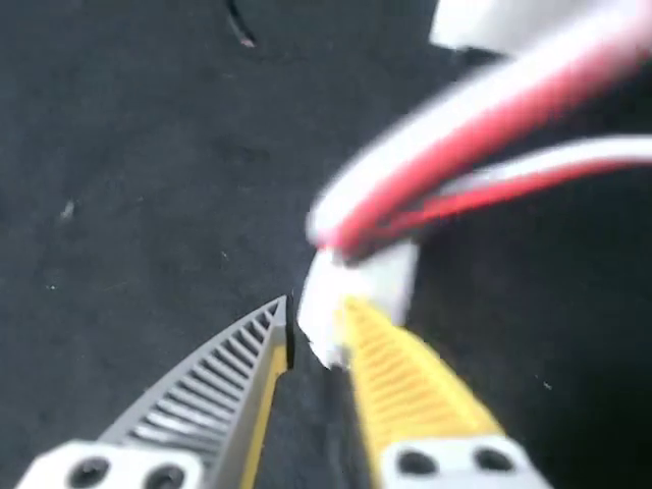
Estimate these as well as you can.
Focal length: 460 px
> Where along the depth axis is point (430, 457), counting from the camera? Roughly is fine.
7 cm.
> From this vantage point, how far off is point (71, 53)? Roughly is fine.
21 cm.
> Which is more close to camera, point (545, 225) or point (153, 347)?
Point (545, 225).
> From the camera, how far is point (554, 205)? Roughly is fine.
16 cm.
> How far is point (357, 36) from where the picture was taken? Roughly is fine.
18 cm.
> In three-dimensional space, how far apart are point (545, 225) and point (153, 347)? Roughly is fine.
16 cm.
